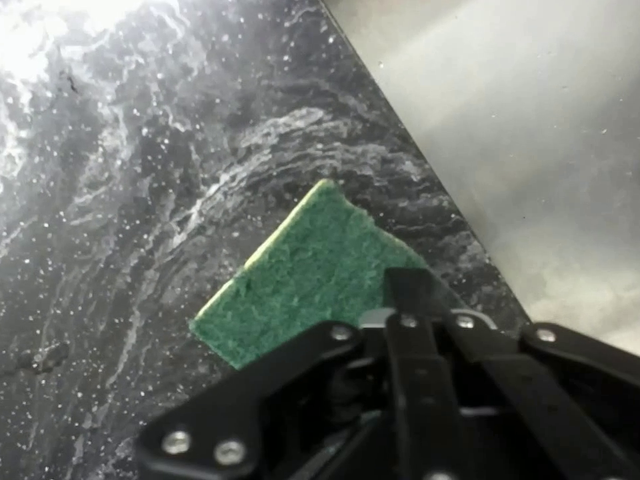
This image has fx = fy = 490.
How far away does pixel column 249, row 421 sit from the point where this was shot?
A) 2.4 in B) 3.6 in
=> B)
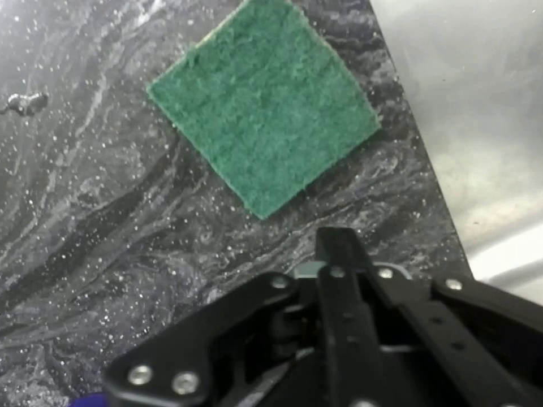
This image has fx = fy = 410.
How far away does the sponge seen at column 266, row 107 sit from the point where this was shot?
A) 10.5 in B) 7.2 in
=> B)
